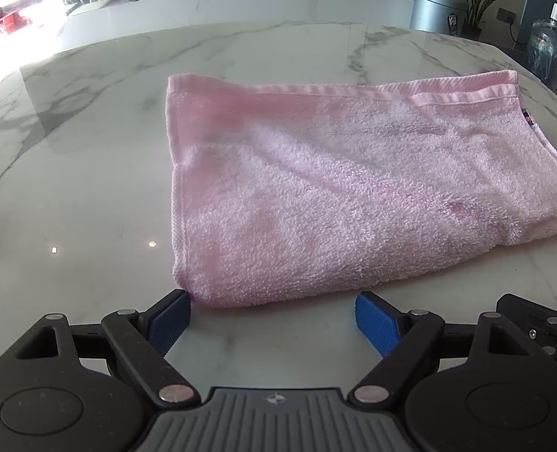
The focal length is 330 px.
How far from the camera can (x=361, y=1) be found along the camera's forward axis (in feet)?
4.110

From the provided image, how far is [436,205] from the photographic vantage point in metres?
0.176

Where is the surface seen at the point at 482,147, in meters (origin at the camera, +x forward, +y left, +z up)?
(0.221, -0.161, 0.061)

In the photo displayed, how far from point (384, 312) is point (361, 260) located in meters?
0.045

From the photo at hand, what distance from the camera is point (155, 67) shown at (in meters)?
0.353

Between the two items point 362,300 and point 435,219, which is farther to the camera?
point 435,219

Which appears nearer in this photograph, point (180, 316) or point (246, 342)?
point (180, 316)

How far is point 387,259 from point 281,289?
0.184 feet

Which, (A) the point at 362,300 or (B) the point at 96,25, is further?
(B) the point at 96,25

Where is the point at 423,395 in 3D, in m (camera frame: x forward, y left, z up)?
(0.057, -0.030, -0.035)

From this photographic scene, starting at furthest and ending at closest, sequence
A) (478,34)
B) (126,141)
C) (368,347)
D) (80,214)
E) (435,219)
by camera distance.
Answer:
(478,34)
(126,141)
(80,214)
(435,219)
(368,347)

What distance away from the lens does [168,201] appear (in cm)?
21.0

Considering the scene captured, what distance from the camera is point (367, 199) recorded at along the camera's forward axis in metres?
0.183

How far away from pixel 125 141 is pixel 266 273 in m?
0.187

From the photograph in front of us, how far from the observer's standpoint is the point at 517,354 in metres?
0.071

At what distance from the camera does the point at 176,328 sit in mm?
126

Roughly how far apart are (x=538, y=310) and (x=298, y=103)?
210 mm

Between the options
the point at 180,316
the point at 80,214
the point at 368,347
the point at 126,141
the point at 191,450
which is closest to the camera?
the point at 191,450

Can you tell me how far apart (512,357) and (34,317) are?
0.720ft

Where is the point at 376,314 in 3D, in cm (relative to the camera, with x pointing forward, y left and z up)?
(12.1, -3.8, -3.4)

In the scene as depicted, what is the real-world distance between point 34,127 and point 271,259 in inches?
12.39

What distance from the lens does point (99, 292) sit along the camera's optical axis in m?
0.165

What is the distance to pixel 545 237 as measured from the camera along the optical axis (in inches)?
7.77
